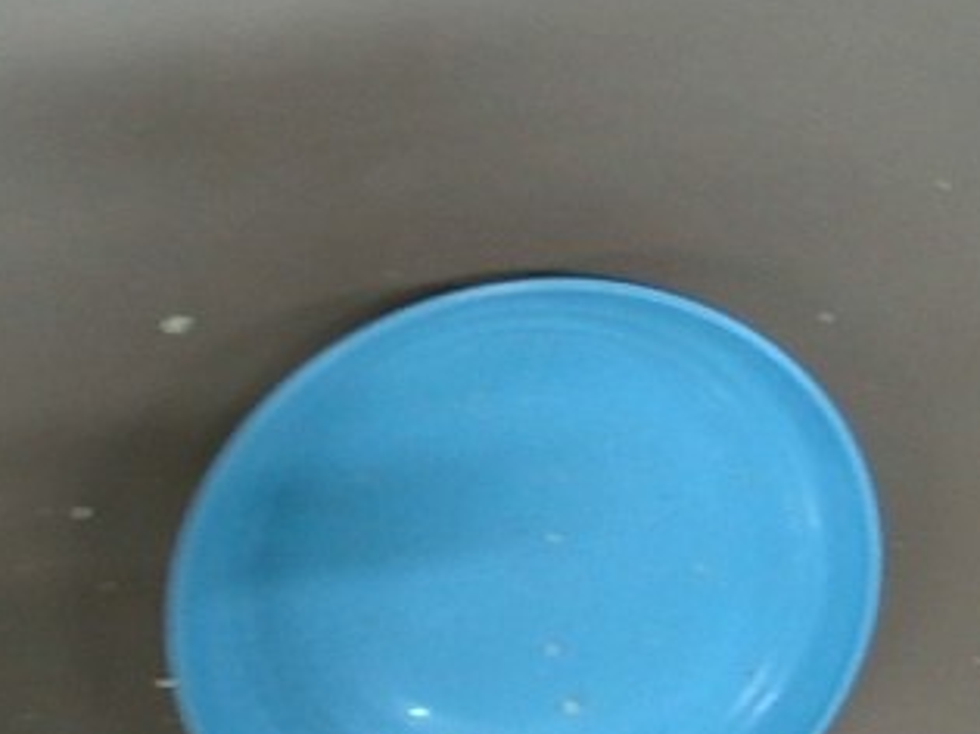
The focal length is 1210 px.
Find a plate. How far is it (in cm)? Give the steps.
Location: (527, 573)
Opposite edges: (169, 650), (878, 532)
Span in the image = √((878 - 169)² + (650 - 532)²) = 719 px
Actual span ≈ 20.0 cm
Distance = focal length × actual span / span in the image = 1210 × 20.0 / 719 = 33.7 cm
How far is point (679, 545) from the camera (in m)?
0.351
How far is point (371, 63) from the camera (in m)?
0.299
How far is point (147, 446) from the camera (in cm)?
33.3
